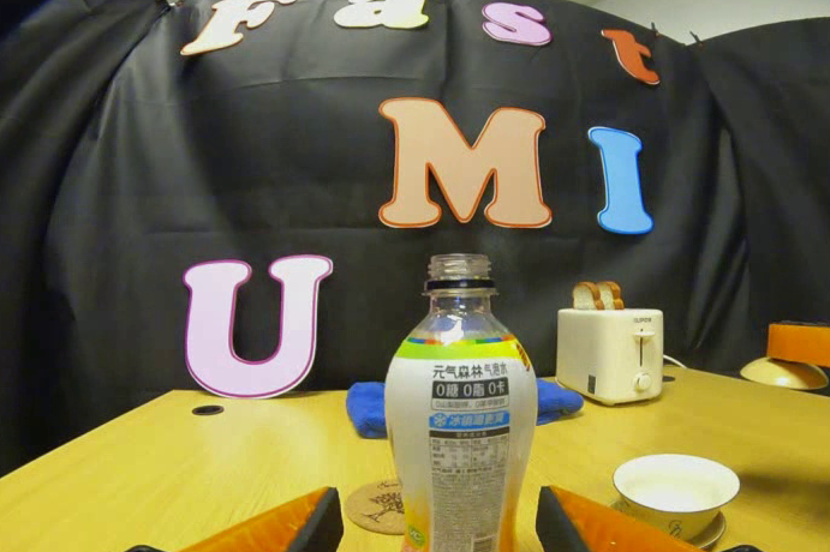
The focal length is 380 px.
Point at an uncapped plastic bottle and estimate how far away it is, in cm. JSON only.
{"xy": [461, 453], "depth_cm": 13.2}
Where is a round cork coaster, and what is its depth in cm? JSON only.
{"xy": [377, 507], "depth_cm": 26.6}
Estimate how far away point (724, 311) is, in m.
0.704
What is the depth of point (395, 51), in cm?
65.1
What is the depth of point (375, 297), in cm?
69.5
